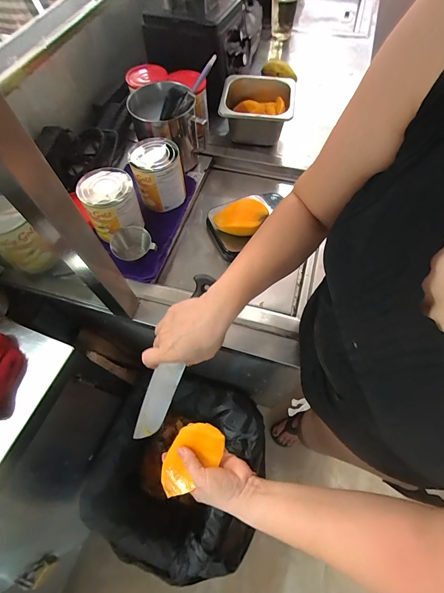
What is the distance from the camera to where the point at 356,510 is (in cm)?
29.6

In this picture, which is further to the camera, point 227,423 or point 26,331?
point 227,423

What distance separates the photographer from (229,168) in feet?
2.394

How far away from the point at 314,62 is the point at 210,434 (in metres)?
1.509

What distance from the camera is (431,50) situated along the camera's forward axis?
0.179 metres

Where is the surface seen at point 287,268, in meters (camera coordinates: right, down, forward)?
(0.084, -0.037, 0.369)

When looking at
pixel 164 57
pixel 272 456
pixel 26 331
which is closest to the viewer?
pixel 26 331

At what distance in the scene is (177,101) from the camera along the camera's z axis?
53.4 cm

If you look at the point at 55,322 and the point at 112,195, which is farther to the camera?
the point at 55,322

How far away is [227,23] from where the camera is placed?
659 mm

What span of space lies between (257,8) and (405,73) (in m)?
0.884

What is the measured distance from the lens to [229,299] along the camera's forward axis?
0.320 meters

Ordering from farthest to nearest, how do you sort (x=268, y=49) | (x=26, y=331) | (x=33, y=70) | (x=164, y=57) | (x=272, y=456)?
(x=272, y=456) > (x=268, y=49) > (x=164, y=57) > (x=33, y=70) > (x=26, y=331)

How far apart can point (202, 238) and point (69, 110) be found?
21.22 inches

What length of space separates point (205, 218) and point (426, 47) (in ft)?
1.676

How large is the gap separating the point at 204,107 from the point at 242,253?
56.2cm

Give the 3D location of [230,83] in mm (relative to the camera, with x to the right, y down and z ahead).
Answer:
(20, -515, 693)

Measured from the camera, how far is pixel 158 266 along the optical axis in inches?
22.50

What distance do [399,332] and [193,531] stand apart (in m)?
0.725

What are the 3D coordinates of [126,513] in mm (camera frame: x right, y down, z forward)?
(-227, 517, 684)

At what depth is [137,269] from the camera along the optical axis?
0.549 m

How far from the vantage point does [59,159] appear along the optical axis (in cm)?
65.1

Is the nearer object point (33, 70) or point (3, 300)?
point (3, 300)
